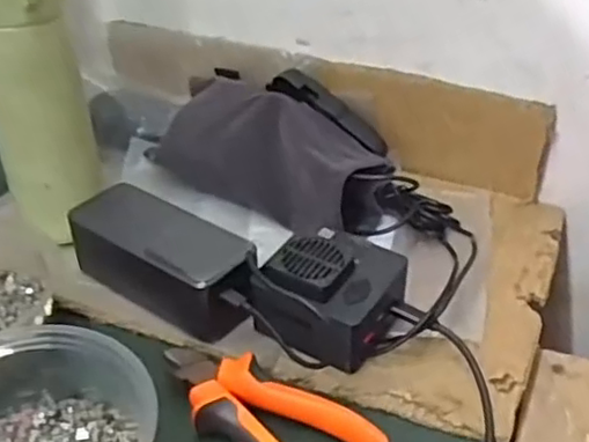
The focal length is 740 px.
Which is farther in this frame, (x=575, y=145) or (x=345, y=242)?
(x=575, y=145)

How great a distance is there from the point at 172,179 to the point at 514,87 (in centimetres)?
27.3

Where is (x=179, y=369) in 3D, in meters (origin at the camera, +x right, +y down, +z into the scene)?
(-0.066, 0.086, 0.433)

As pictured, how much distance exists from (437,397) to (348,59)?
0.910ft

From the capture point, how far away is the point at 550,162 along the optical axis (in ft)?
1.84

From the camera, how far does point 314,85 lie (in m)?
0.57

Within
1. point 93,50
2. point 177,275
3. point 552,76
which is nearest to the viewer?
point 177,275

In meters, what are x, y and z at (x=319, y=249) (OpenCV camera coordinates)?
(0.015, 0.017, 0.450)

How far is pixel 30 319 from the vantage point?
0.45m

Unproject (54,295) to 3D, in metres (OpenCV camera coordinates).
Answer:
(-0.151, 0.047, 0.476)

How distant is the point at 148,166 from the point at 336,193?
0.588 ft

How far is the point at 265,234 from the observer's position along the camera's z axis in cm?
55.3

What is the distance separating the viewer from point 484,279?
1.647ft

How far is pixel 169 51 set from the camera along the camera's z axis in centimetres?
63.1

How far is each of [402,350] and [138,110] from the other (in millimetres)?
304

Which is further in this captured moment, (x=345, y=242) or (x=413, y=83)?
(x=413, y=83)

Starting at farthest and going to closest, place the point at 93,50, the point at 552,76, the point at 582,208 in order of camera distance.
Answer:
the point at 93,50, the point at 582,208, the point at 552,76

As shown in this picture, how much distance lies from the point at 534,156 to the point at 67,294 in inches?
13.62

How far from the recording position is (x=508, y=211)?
1.839 feet

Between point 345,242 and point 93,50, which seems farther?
point 93,50

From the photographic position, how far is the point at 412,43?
549 millimetres

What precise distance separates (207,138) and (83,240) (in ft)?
0.41

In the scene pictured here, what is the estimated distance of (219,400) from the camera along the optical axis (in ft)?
1.35
